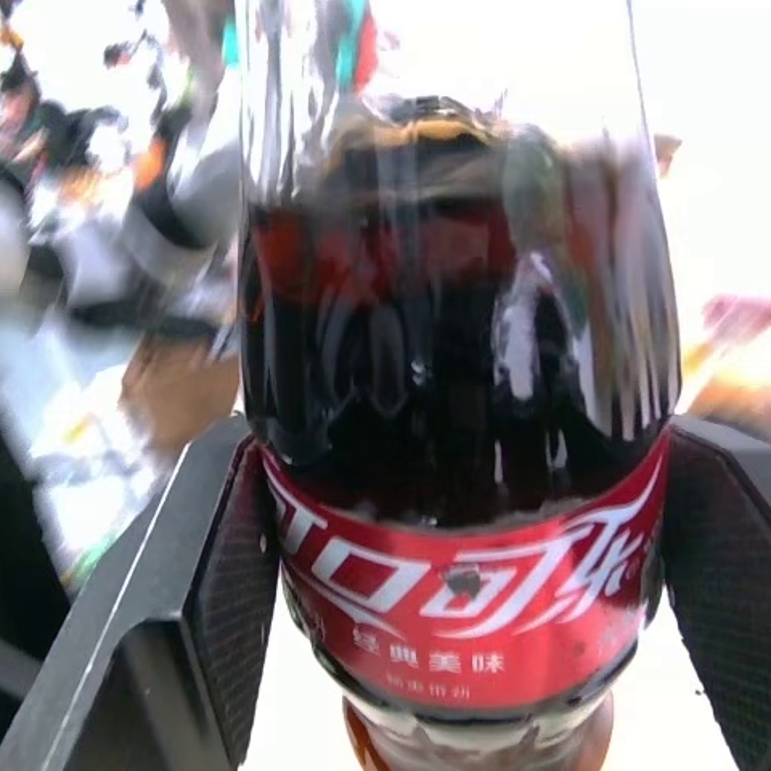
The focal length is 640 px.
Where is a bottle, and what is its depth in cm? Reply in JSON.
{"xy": [513, 595], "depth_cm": 6.3}
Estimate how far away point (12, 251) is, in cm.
31.7
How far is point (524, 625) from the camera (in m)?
0.065
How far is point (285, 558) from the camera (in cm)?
7.7
